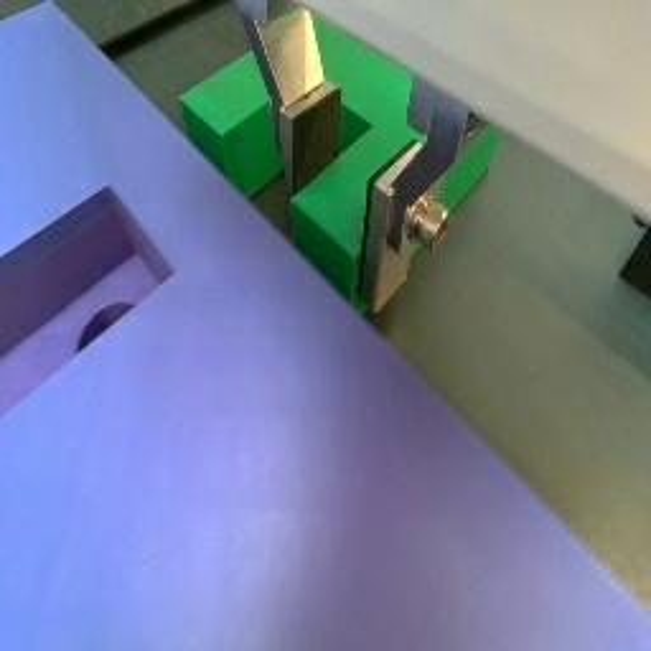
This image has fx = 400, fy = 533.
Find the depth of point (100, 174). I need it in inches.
around 4.3 in
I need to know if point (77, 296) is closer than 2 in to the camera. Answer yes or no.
no
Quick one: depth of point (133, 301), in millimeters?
around 115 mm
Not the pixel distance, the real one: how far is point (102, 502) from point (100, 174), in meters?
around 0.071 m
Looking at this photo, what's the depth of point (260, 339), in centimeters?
around 8.3 cm
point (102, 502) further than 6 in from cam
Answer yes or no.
no
